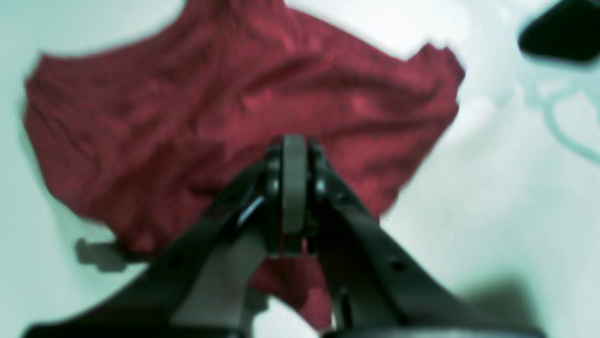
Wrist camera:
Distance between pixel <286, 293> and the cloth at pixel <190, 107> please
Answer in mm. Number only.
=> 148
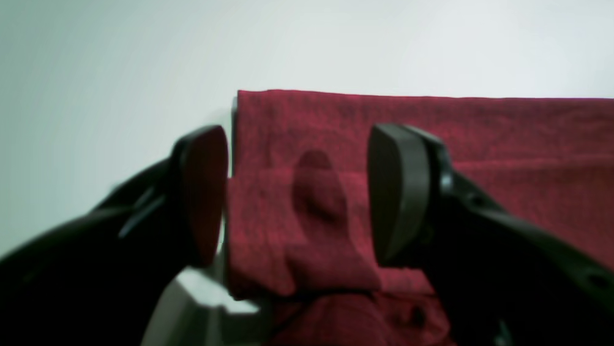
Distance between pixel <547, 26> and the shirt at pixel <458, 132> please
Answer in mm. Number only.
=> 105
